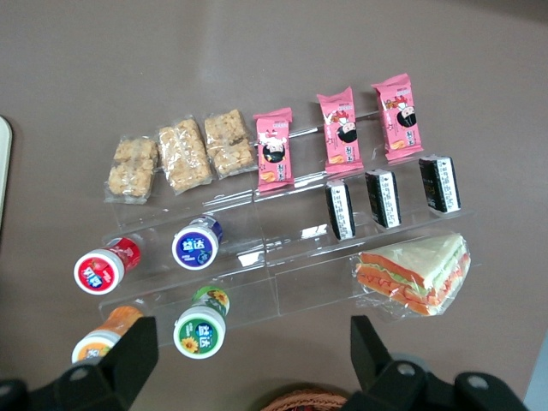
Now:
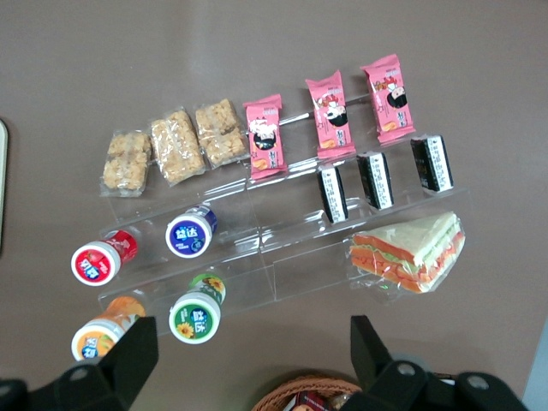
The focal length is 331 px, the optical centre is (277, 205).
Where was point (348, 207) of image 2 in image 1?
[356, 225]
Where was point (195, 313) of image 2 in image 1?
[201, 328]
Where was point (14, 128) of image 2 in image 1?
[19, 128]
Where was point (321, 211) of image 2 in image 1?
[327, 226]
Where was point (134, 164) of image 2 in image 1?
[141, 171]
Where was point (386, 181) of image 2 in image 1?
[395, 201]
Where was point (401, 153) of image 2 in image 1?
[407, 171]
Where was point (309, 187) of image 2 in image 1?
[315, 200]
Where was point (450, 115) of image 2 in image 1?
[457, 135]
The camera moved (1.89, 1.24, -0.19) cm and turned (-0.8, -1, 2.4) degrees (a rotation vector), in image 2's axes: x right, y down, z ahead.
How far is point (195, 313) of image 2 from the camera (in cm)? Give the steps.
In image 1: (201, 328)
Lens distortion: small
Without the rotation = (201, 328) rotated by (0.8, 1, -2.4) degrees = (212, 325)
Disparity in x = 212 - 195 = 17 px
Pixels from centre = 212 - 277 = -65 px
Depth = (focal length × move right - pixels from centre × move ahead) / disparity = (331 × 1.89 - (-65) × (-0.19)) / 17 = (625.59 - 12.35) / 17 = 613.24 / 17 = 36.1 cm
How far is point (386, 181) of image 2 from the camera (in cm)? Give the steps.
In image 1: (395, 201)
Lens distortion: small
Without the rotation = (395, 201) rotated by (0.8, 1, -2.4) degrees = (401, 191)
Disparity in x = 401 - 386 = 15 px
Pixels from centre = 401 - 277 = 124 px
Depth = (focal length × move right - pixels from centre × move ahead) / disparity = (331 × 1.89 - 124 × (-0.19)) / 15 = (625.59 - (-23.56)) / 15 = 649.15 / 15 = 43.3 cm
